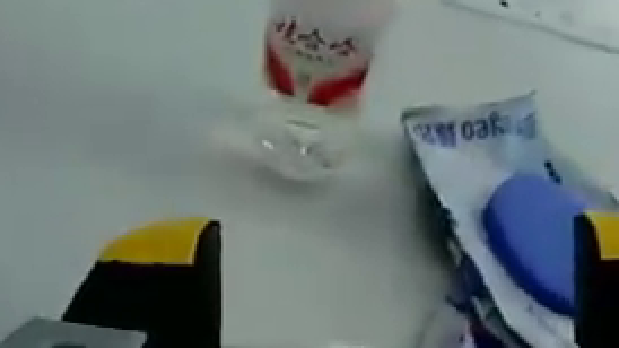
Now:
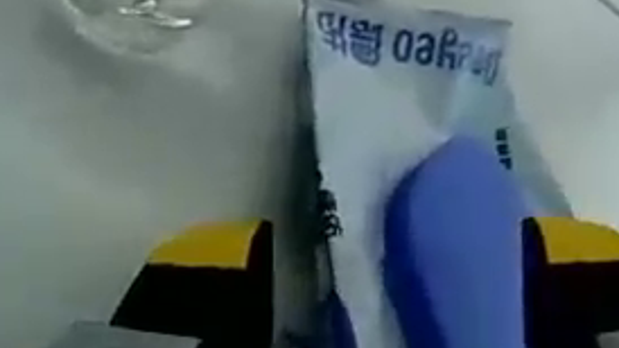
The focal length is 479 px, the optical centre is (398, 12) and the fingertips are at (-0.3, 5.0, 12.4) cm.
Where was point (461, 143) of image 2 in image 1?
[522, 174]
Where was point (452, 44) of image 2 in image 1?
[498, 119]
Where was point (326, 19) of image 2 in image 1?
[418, 129]
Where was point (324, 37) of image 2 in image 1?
[421, 139]
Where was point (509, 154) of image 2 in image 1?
[558, 175]
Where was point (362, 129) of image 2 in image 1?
[458, 181]
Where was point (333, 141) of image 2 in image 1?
[444, 190]
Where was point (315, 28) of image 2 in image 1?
[414, 135]
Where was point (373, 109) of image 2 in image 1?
[461, 169]
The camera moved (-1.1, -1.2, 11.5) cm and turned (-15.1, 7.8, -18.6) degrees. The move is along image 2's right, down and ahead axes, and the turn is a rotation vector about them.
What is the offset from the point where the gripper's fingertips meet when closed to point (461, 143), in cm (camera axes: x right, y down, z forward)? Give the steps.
Same point in image 1: (522, 174)
Lens distortion: too large to triangulate
Depth ≈ 16.9 cm
Right of the camera ≈ 2.3 cm
Down from the camera ≈ 4.8 cm
Offset = (right, down, depth) - fingertips = (2.3, 4.8, 16.9) - (-0.3, 5.0, 12.4) = (2.6, -0.2, 4.5) cm
Would closing now pinch that exact spot? no
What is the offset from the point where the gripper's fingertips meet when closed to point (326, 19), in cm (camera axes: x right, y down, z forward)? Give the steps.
Same point in image 1: (418, 129)
Lens distortion: too large to triangulate
Depth ≈ 16.4 cm
Right of the camera = (x - centre x) × depth / focal length = (326 - 398) × 16.4 / 479 = -2.5 cm
Down from the camera = (y - centre y) × depth / focal length = (19 - 12) × 16.4 / 479 = 0.2 cm
Offset = (right, down, depth) - fingertips = (-2.5, 0.2, 16.4) - (-0.3, 5.0, 12.4) = (-2.2, -4.8, 4.0) cm
Would closing now pinch that exact spot? no
